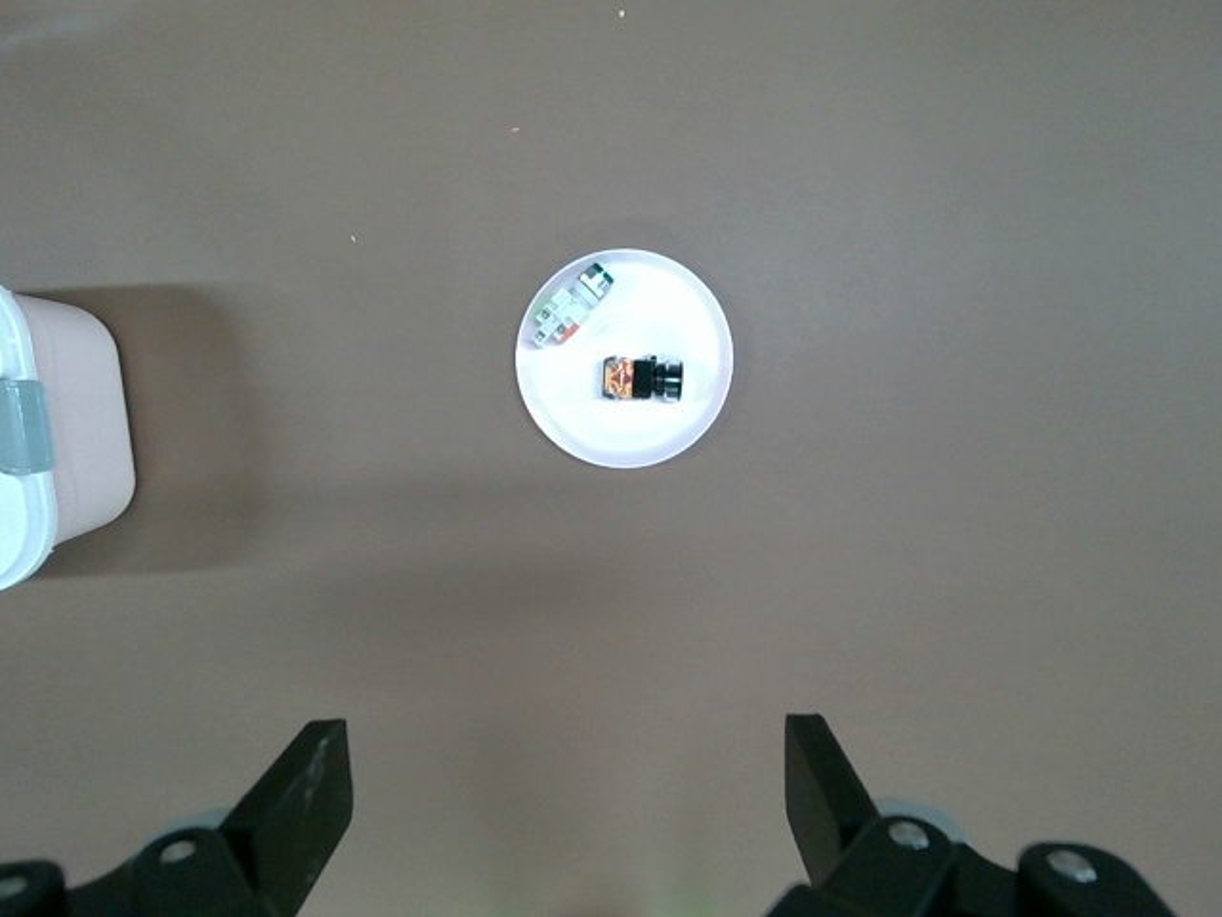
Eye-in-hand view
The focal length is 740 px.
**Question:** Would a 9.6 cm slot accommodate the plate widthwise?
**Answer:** No.

